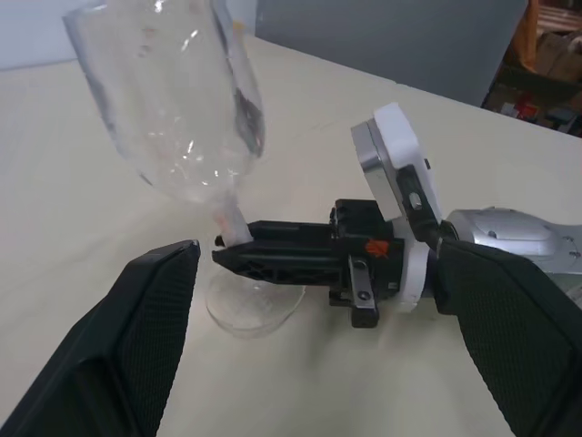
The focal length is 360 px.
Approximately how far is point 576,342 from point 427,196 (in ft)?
0.338

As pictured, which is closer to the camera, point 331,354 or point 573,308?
point 573,308

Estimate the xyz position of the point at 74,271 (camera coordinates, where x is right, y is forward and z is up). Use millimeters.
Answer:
(-154, 254, -37)

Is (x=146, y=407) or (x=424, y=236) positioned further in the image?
(x=424, y=236)

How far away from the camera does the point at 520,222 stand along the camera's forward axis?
0.205 meters

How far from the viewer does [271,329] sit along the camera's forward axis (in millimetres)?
228

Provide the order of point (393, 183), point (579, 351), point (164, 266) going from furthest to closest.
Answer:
point (393, 183)
point (164, 266)
point (579, 351)

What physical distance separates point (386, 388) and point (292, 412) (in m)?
0.058

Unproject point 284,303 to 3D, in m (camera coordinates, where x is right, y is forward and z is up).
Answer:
(-0.004, 0.244, -0.057)

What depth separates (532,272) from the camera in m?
0.073

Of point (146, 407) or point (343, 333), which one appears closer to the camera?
point (146, 407)

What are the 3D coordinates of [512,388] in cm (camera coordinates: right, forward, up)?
(4.5, 7.1, -3.4)

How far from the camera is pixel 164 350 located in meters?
0.076

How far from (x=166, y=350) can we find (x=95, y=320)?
0.067 ft

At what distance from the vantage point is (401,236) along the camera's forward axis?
0.190 meters

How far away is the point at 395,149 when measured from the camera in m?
0.151

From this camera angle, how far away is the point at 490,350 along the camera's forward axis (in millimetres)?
78

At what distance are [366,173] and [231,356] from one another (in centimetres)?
13.6

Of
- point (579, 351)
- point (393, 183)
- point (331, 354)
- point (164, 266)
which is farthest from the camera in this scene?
point (331, 354)

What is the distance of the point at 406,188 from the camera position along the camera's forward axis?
156 mm

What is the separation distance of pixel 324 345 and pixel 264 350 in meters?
0.038

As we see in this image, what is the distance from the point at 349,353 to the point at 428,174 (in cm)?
12.6

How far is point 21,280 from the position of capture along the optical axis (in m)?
0.243
